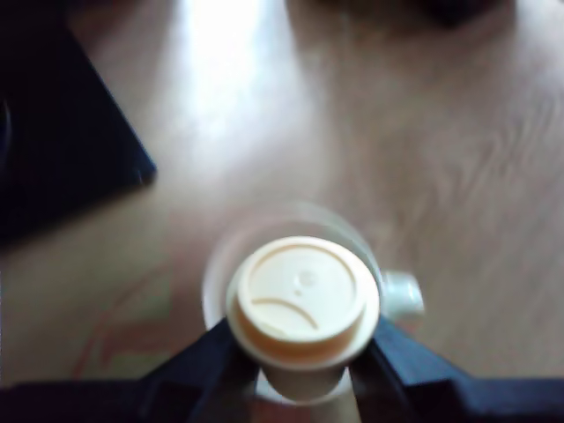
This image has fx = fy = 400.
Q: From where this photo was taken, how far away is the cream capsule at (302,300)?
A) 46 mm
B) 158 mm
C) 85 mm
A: C
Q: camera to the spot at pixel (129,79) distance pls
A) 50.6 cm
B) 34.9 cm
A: B
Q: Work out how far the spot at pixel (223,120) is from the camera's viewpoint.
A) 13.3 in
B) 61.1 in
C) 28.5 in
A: A
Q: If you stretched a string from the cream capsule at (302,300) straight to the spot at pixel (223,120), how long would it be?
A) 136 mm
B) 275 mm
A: B
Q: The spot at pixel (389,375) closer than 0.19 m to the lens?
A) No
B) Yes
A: B
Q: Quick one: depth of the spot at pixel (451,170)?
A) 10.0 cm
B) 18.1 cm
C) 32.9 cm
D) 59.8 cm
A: C
